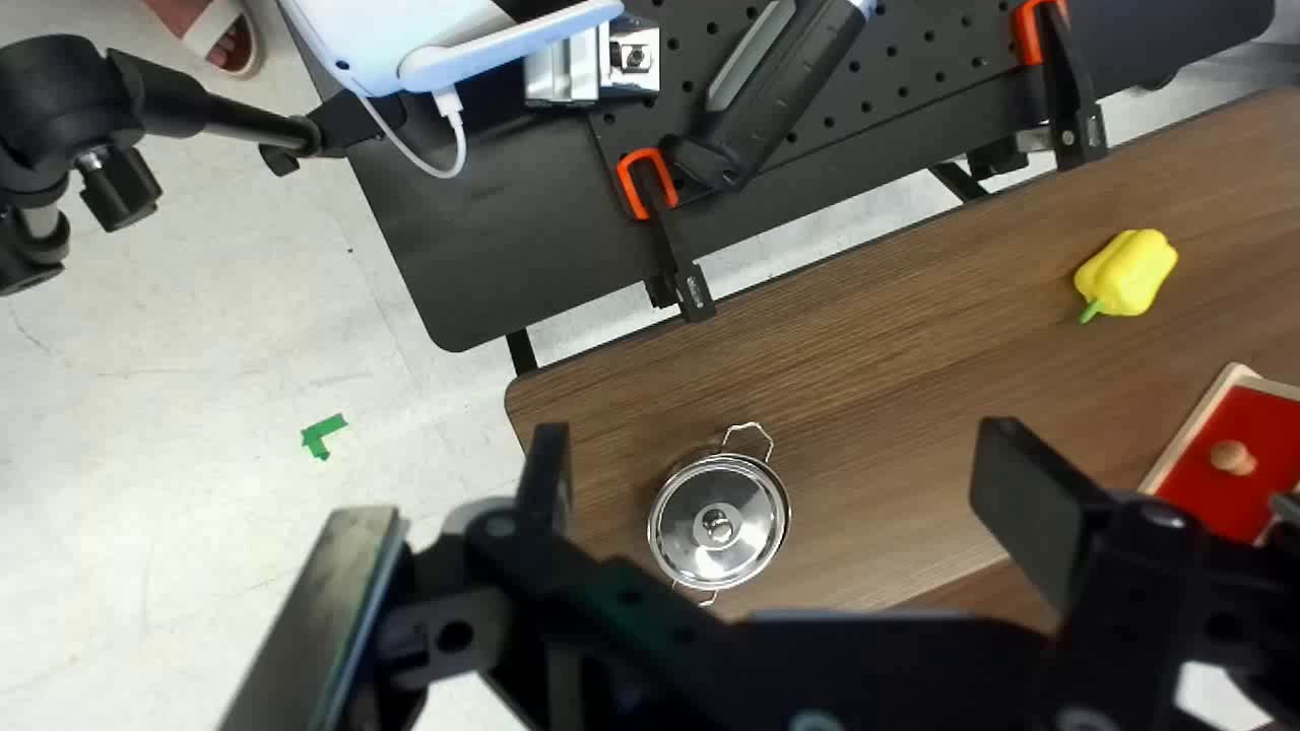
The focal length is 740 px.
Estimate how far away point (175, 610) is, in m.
1.247
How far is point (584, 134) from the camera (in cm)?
47.6
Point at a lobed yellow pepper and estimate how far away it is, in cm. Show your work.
Pixel: (1121, 275)
Endpoints: (1121, 233), (1132, 314)
Apparent size = sqrt((1132 - 1121)**2 + (314 - 233)**2) = 82 px
Physical size ~ 6.1 cm
Depth = focal length * physical size / apparent size = 740 * 6.1 / 82 = 55.0 cm
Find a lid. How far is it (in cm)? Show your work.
Pixel: (719, 516)
Endpoints: (658, 562), (779, 481)
Apparent size = sqrt((779 - 658)**2 + (562 - 481)**2) = 146 px
Physical size ~ 10.4 cm
Depth = focal length * physical size / apparent size = 740 * 10.4 / 146 = 52.7 cm
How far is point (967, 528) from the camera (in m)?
0.592
